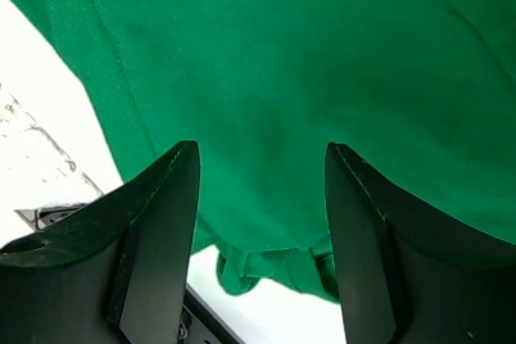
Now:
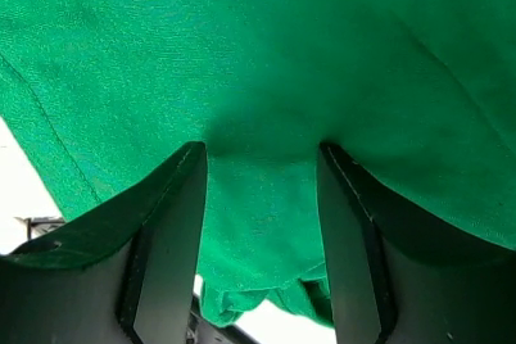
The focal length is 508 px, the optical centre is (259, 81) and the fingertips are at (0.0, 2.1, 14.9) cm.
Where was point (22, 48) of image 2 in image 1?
[116, 9]
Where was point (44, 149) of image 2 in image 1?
[114, 104]
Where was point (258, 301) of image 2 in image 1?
[275, 266]
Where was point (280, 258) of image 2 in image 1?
[304, 217]
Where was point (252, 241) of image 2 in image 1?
[283, 199]
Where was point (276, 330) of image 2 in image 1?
[277, 316]
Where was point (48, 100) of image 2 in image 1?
[127, 58]
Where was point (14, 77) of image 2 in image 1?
[103, 35]
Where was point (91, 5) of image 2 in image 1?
out of view
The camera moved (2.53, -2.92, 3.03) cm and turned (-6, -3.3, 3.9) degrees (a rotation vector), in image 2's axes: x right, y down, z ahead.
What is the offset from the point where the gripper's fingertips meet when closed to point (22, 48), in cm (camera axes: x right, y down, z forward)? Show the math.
In image 1: (116, 9)
Lens distortion: small
Corrected for the turn = (116, 9) rotated by (6, 3.3, -3.9) degrees = (138, -36)
Parallax in x = 138 - 22 = 116 px
Pixels from centre = 138 - 259 = -121 px
Depth = (focal length * move right - pixels from centre * move ahead) / parallax = (508 * 2.53 - (-121) * 3.03) / 116 = (1285.24 - (-366.63)) / 116 = 1651.87 / 116 = 14.2 cm
Right of the camera = (x - centre x) * depth / focal length = (22 - 259) * 14.2 / 508 = -6.6 cm
Down from the camera = (y - centre y) * depth / focal length = (48 - 81) * 14.2 / 508 = -0.9 cm
From the fingertips = (right, down, depth) - fingertips = (-6.6, -0.9, 14.2) - (0.0, 2.1, 14.9) = (-6.6, -3.0, -0.7) cm
Would the fingertips close on that exact spot? no
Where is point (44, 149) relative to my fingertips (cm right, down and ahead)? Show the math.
In image 1: (114, 104)
Lens distortion: small
Corrected for the turn = (114, 104) rotated by (6, 3.3, -3.9) degrees = (145, 60)
Parallax in x = 145 - 44 = 101 px
Pixels from centre = 145 - 259 = -114 px
Depth = (focal length * move right - pixels from centre * move ahead) / parallax = (508 * 2.53 - (-114) * 3.03) / 101 = (1285.24 - (-345.42)) / 101 = 1630.66 / 101 = 16.1 cm
Right of the camera = (x - centre x) * depth / focal length = (44 - 259) * 16.1 / 508 = -6.8 cm
Down from the camera = (y - centre y) * depth / focal length = (149 - 81) * 16.1 / 508 = 2.2 cm
From the fingertips = (right, down, depth) - fingertips = (-6.8, 2.2, 16.1) - (0.0, 2.1, 14.9) = (-6.8, 0.1, 1.2) cm
Would the fingertips close on that exact spot? no
